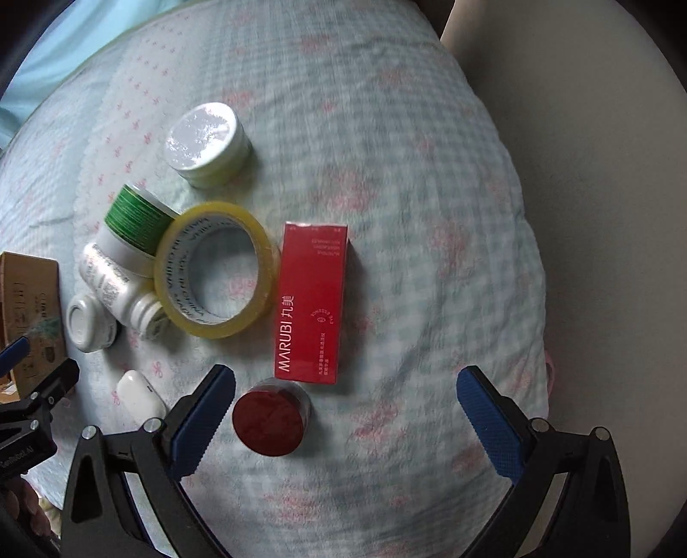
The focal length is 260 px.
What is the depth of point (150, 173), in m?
0.202
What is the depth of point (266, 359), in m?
0.214
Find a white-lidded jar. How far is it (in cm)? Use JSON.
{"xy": [208, 144], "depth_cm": 17.2}
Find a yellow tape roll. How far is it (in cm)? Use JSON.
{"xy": [215, 270], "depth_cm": 21.1}
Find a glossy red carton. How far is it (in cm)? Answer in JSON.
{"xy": [311, 301], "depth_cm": 17.6}
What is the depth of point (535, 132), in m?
0.281
